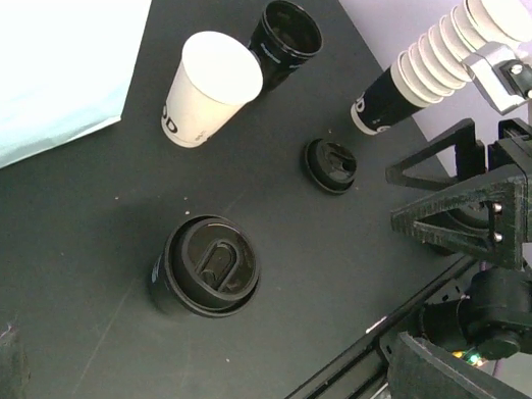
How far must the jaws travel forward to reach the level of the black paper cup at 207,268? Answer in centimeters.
Estimated 20.2 centimeters.
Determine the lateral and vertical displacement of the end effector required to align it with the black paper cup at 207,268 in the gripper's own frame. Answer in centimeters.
The gripper should go 0.3 centimeters left and 10.5 centimeters down.
